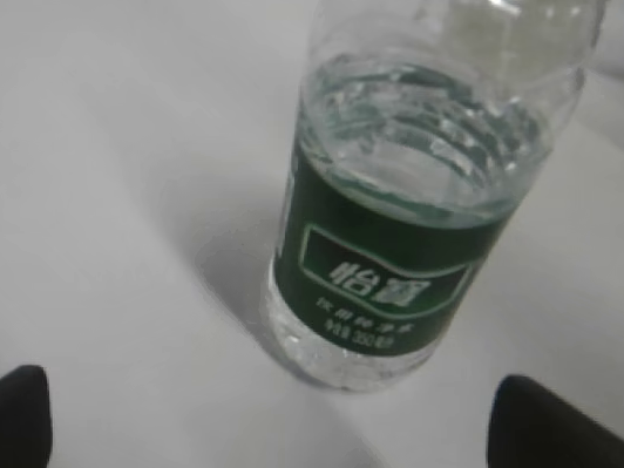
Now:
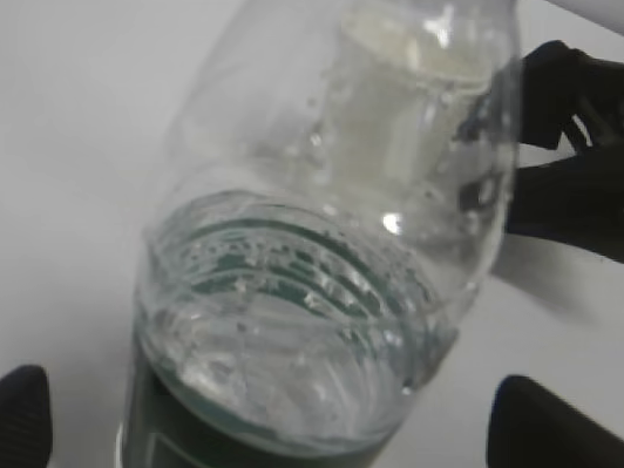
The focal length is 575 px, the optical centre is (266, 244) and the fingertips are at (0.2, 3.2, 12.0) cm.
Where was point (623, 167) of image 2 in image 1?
out of view
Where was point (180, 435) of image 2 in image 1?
[329, 220]
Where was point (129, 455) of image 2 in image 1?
[282, 264]
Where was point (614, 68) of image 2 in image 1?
out of view
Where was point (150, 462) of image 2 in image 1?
[303, 256]
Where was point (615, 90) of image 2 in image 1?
out of view
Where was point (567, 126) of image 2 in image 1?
out of view
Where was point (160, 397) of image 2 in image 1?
[314, 188]
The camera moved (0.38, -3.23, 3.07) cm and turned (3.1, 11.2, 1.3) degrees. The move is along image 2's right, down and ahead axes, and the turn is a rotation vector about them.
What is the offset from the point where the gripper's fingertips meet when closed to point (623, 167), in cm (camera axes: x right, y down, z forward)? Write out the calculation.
Match in image 1: out of view, so can't triangulate
Depth ≈ 22.7 cm
Right of the camera ≈ 13.9 cm
Down from the camera ≈ -3.0 cm
Offset = (right, down, depth) - fingertips = (13.9, -3.0, 22.7) - (0.2, 3.2, 12.0) = (13.7, -6.2, 10.7) cm
Is that point where the fingertips would close? no
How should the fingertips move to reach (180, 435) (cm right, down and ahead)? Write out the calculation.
Match in image 1: (329, 220)
Lens distortion: small
With the camera's turn undone = (329, 220) rotated by (-3.1, -11.2, -1.3) degrees = (216, 251)
Parallax in y = 251 - 435 = -184 px
Pixels from centre = 251 - 244 = 7 px
Depth = (focal length * move down - pixels from centre * move ahead) / parallax = (575 * (-3.23) - 7 * 3.07) / (-184) = (-1857.25 - 21.49) / (-184) = -1878.74 / (-184) = 10.2 cm
Right of the camera = (x - centre x) * depth / focal length = (180 - 266) * 10.2 / 575 = -1.5 cm
Down from the camera = (y - centre y) * depth / focal length = (435 - 244) * 10.2 / 575 = 3.4 cm
Offset = (right, down, depth) - fingertips = (-1.5, 3.4, 10.2) - (0.2, 3.2, 12.0) = (-1.7, 0.2, -1.8) cm
Is that point where the fingertips would close? yes
